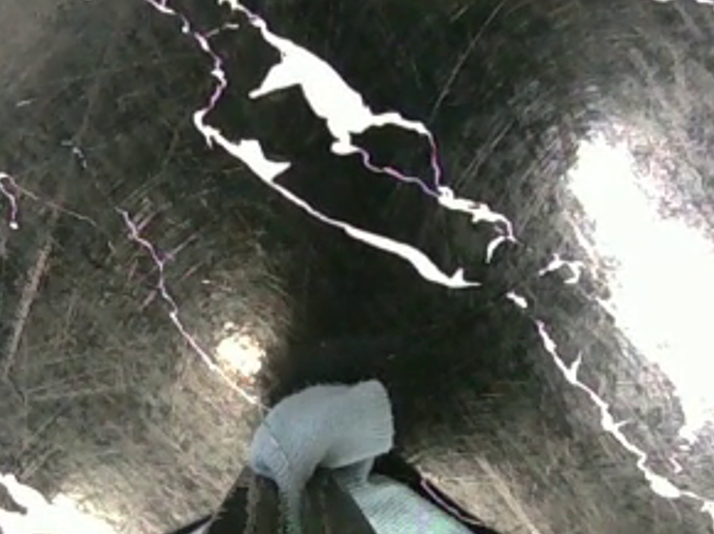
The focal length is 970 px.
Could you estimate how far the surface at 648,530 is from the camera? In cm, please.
14.7cm.
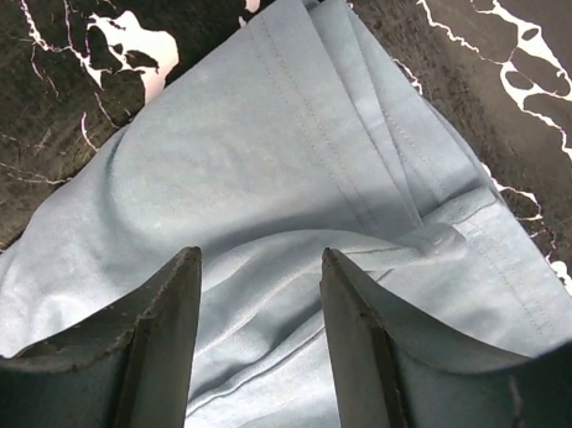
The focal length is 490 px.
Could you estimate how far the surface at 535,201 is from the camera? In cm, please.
24.3cm.
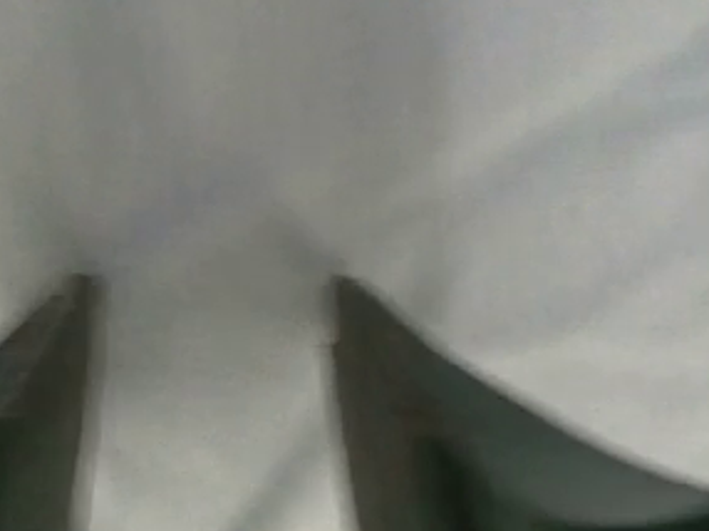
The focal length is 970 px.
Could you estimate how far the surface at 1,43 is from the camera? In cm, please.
13.1cm.
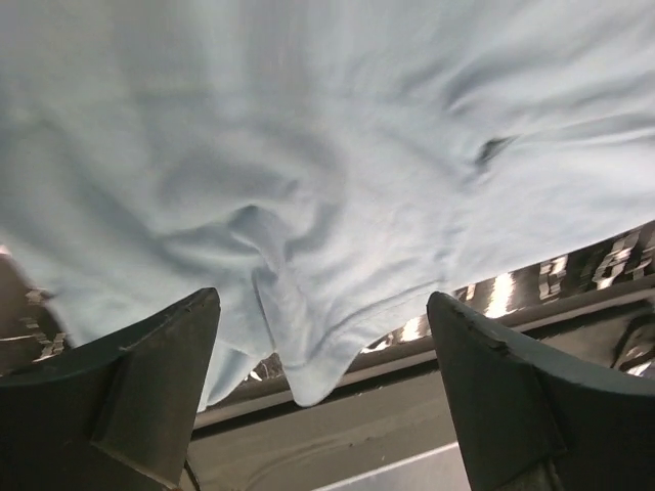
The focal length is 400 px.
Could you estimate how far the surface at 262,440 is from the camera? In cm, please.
30.7cm.
